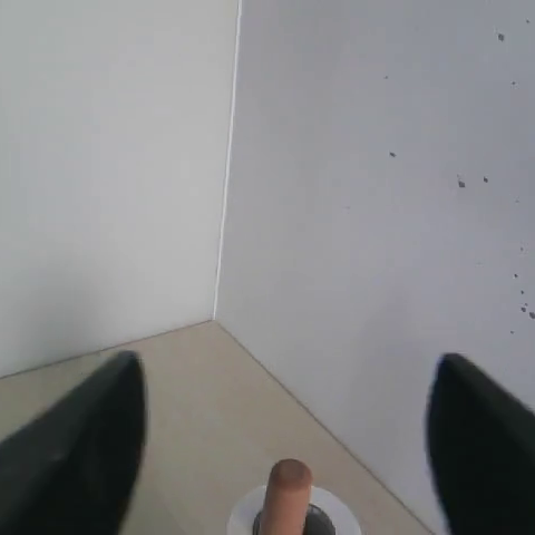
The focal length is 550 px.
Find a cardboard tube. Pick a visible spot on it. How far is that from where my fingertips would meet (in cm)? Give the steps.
Where the fingertips would meet: pixel (292, 390), depth ≈ 12.0 cm
Cardboard tube: pixel (288, 495), depth ≈ 28.6 cm
Ahead = object depth - fingertip depth = 28.6 - 12.0 = 16.6 cm
Right of the fingertips ≈ -0.3 cm
Down from the fingertips ≈ 9.8 cm
Total distance = sqrt(ahead^2 + right^2 + down^2) = sqrt(16.6^2 + (-0.3)^2 + 9.8^2) = 19.3 cm
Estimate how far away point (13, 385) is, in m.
0.714
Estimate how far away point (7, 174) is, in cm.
63.1
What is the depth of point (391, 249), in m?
0.599
